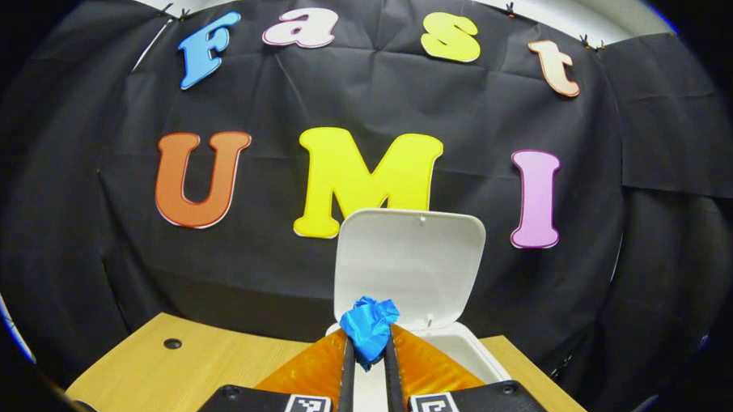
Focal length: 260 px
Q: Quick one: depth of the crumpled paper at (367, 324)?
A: 0.128 meters
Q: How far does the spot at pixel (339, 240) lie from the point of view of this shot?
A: 0.297 meters
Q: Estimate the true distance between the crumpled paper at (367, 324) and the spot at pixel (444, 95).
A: 0.729 meters
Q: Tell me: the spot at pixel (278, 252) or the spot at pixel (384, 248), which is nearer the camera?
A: The spot at pixel (384, 248)
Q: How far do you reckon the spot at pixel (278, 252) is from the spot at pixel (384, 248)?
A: 0.416 meters
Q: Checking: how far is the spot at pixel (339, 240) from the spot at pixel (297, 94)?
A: 0.558 meters
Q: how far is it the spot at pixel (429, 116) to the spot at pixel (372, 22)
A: 0.457 meters
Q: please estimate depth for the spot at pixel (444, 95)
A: 0.663 meters
